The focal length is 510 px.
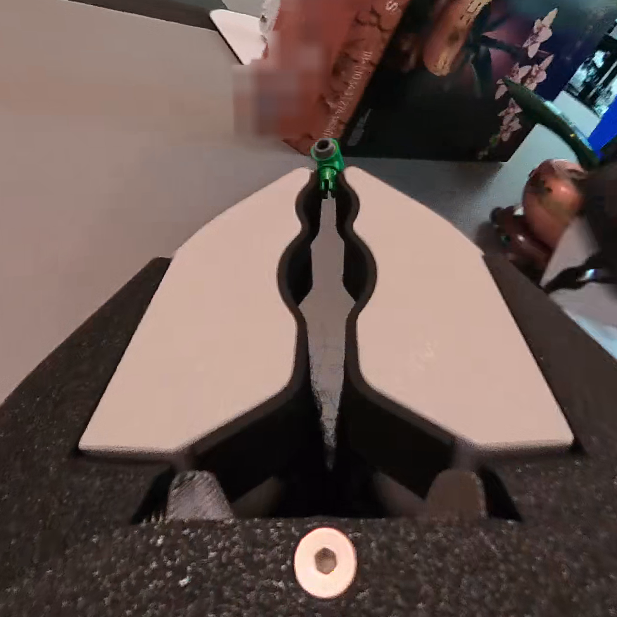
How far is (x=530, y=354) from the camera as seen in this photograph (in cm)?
7.7

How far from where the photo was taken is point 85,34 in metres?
0.34

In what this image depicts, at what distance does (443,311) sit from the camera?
0.08 m

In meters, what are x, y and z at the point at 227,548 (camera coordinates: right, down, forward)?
(-0.008, 0.023, 0.057)

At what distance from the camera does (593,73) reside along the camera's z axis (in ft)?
12.37

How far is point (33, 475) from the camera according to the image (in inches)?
2.68

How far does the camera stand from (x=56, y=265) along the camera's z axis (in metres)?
0.22

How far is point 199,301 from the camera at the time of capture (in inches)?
3.45

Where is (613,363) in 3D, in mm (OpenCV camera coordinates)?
(45, 7, 75)

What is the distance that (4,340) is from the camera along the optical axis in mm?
191

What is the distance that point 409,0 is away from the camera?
0.28 m

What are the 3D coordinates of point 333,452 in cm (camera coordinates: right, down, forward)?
(1.1, 5.2, 21.6)
